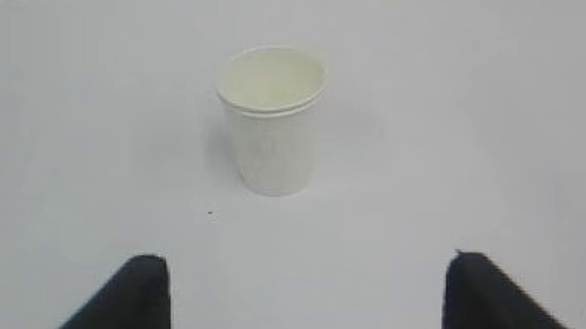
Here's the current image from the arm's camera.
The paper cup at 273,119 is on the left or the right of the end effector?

I'd say left.

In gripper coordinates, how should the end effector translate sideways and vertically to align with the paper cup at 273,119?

Shift 1.7cm to the left and 10.4cm down.

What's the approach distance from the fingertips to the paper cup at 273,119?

About 34.8cm, forward only.

